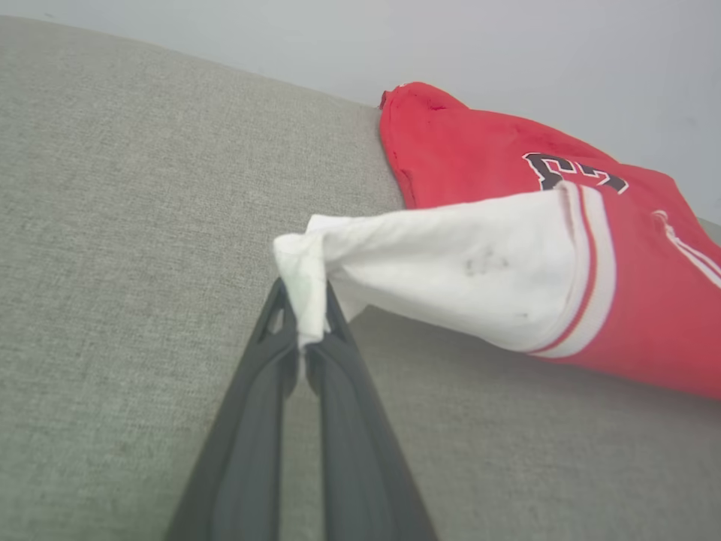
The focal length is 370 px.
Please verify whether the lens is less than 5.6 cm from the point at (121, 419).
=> No.
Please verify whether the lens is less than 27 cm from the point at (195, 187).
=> Yes.
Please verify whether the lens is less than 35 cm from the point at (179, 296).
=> Yes.
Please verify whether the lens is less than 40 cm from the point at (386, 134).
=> Yes.
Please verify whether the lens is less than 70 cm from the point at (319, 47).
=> Yes.
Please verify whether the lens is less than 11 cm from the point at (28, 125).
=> No.
